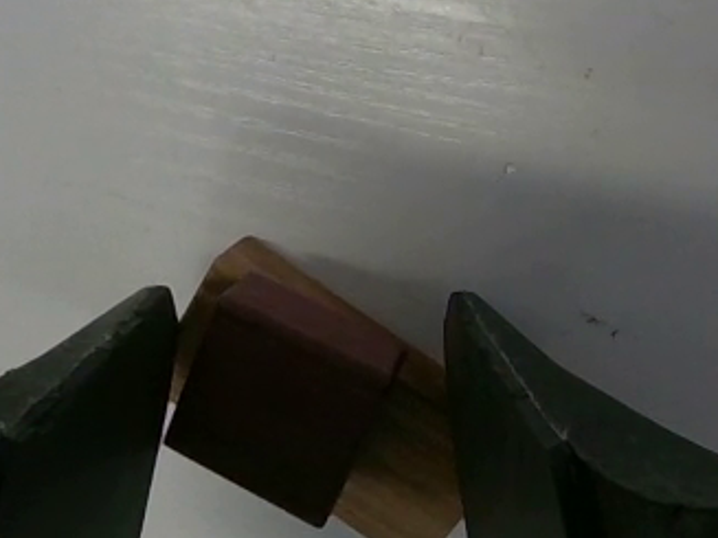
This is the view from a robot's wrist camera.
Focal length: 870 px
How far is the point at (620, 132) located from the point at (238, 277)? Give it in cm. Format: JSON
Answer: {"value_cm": 6.8}
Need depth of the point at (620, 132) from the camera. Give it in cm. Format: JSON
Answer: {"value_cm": 13.8}
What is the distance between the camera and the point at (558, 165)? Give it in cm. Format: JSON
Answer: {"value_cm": 14.2}
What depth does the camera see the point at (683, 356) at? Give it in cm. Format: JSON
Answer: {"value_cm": 14.7}
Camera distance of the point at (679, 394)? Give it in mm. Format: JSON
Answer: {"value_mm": 149}
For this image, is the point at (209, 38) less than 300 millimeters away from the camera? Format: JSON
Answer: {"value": true}
